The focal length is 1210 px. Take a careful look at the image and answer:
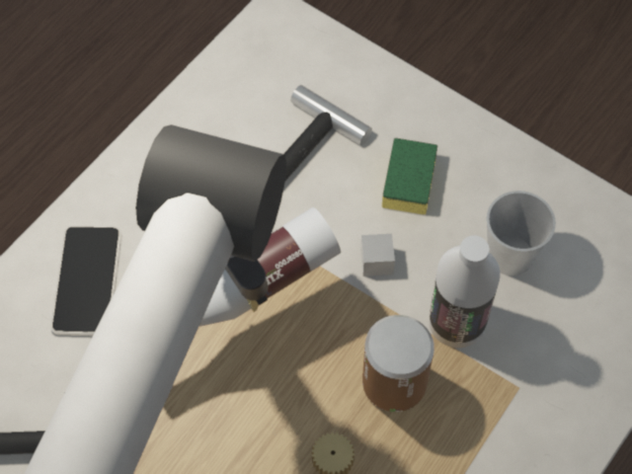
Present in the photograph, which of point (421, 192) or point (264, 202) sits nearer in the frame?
point (264, 202)

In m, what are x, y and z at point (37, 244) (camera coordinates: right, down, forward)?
(-0.340, 0.009, 1.470)

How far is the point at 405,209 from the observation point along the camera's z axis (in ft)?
4.86

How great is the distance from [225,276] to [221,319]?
4.8 centimetres

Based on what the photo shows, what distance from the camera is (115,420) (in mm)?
902

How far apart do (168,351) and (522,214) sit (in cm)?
61.5

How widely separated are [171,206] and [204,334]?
1.394 ft

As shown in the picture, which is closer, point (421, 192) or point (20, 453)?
point (20, 453)

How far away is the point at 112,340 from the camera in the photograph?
93.6cm

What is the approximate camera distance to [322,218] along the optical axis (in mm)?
1314

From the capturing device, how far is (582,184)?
1.51m

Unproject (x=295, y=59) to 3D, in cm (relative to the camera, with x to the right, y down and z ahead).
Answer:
(-2.7, -23.5, 159.8)

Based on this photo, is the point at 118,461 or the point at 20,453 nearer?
the point at 118,461

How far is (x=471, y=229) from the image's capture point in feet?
4.84

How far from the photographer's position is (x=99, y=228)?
147.0 cm

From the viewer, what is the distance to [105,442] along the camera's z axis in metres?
0.89

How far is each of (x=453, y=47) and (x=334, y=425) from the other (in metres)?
1.32
